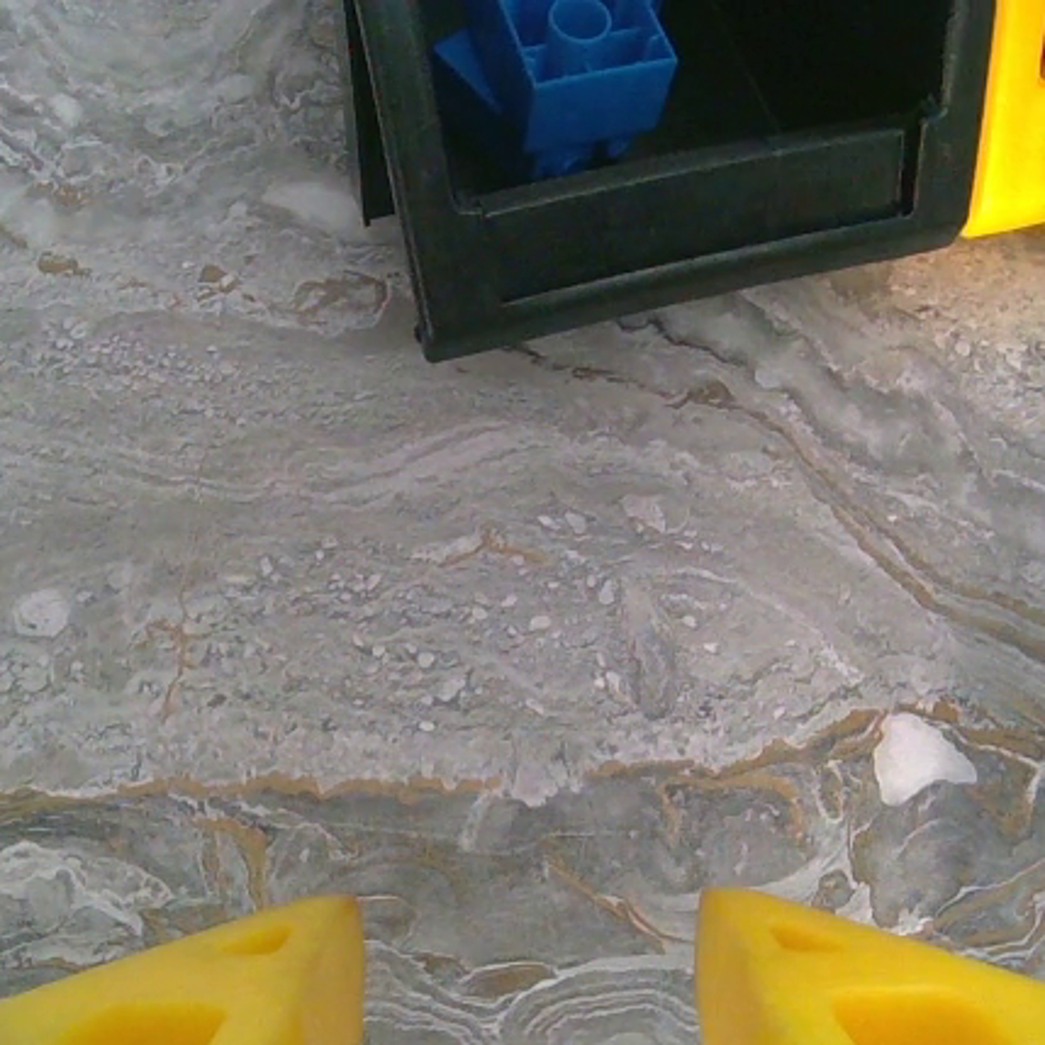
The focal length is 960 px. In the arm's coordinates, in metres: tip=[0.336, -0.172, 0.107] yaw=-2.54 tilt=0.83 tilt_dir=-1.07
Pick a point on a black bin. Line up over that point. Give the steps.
Black bin: at (695, 208)
Where the gripper would land: (472, 952)
Error right in the image ≈ 0.040 m
Error up in the image ≈ 0.136 m
Image right, in the arm's axes = (cos(yaw), sin(yaw)) = (cos(-2.54), sin(-2.54)) = (-0.824, -0.566)
Image up, in the arm's axes = (-sin(yaw), cos(yaw)) = (0.566, -0.824)
Move = error right × image right + error up × image up = 0.040 × (-0.824, -0.566) + 0.136 × (0.566, -0.824) = (0.044, -0.135) m
Goal = tip + move = (0.336, -0.172) + (0.044, -0.135) = (0.380, -0.307) m
Distance to move = √(0.044² + (-0.135)²) = 0.142 m
Already lined up (within 0.02 m)? 0.142 ≥ 0.02, so no
